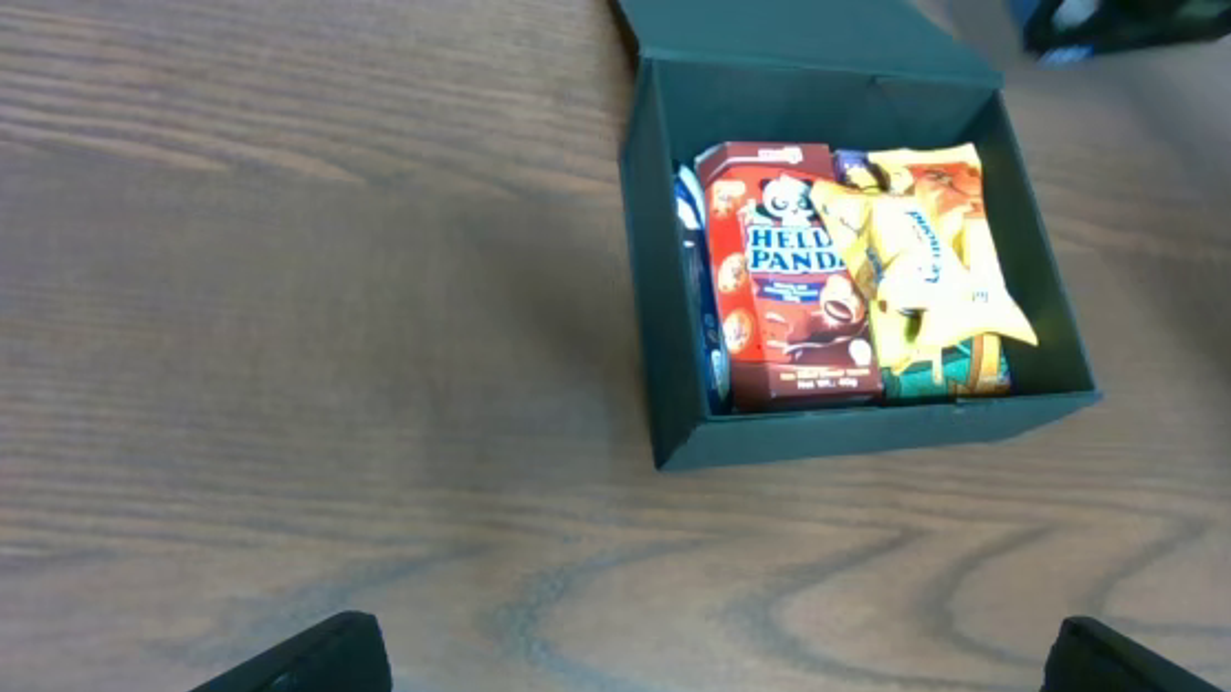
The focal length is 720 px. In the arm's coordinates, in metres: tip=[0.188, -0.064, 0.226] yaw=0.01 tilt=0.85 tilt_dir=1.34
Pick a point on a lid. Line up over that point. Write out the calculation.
Lid: pixel (874, 36)
Where the gripper would land: (559, 662)
Error right in the image ≈ 0.139 m
Error up in the image ≈ 0.331 m
Image right, in the arm's axes = (cos(yaw), sin(yaw)) = (cos(0.01), sin(0.01)) = (1.000, 0.010)
Image up, in the arm's axes = (-sin(yaw), cos(yaw)) = (-0.010, 1.000)
Move = error right × image right + error up × image up = 0.139 × (1.000, 0.010) + 0.331 × (-0.010, 1.000) = (0.136, 0.332) m
Goal = tip + move = (0.188, -0.064) + (0.136, 0.332) = (0.324, 0.268) m
Distance to move = √(0.136² + 0.332²) = 0.359 m
Lined up already (within 0.02 m)? 0.359 ≥ 0.02, so no
